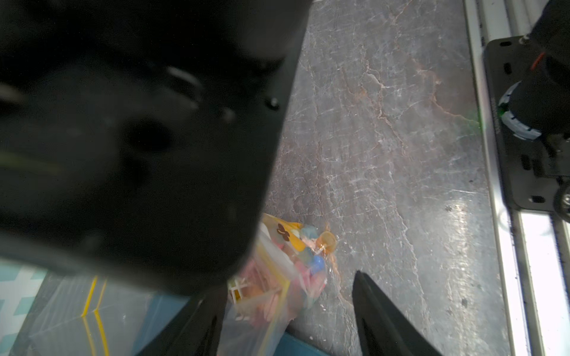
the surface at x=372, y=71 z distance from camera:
12 inches
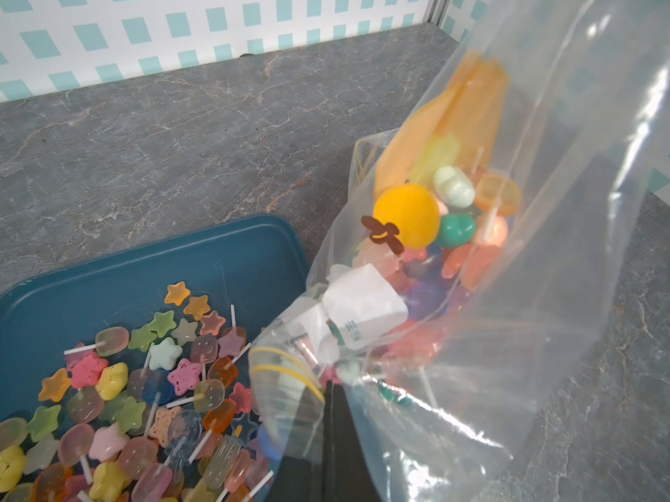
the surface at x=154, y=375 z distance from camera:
8 inches
